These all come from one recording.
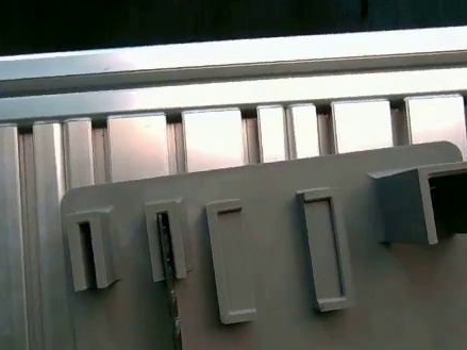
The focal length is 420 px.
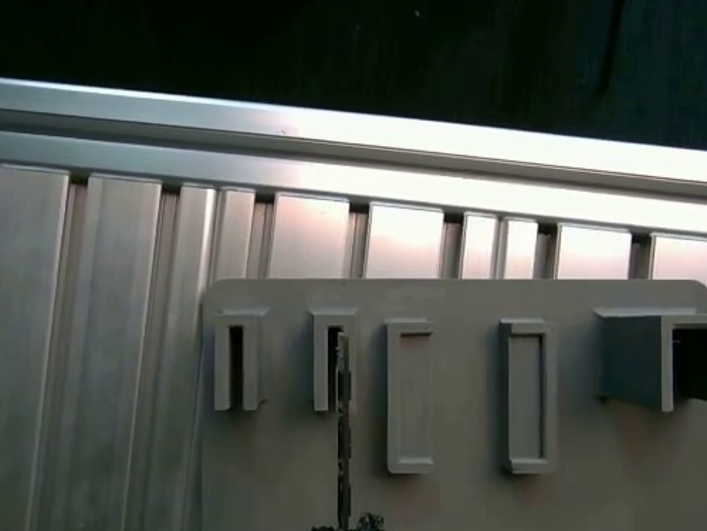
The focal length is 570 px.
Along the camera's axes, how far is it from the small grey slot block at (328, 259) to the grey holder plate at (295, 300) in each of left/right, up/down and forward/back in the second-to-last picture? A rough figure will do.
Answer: 1 cm left, then 2 cm down, then 1 cm forward.
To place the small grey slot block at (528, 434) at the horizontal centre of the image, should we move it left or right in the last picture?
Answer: Left.
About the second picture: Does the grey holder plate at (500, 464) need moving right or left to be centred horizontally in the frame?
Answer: Left.
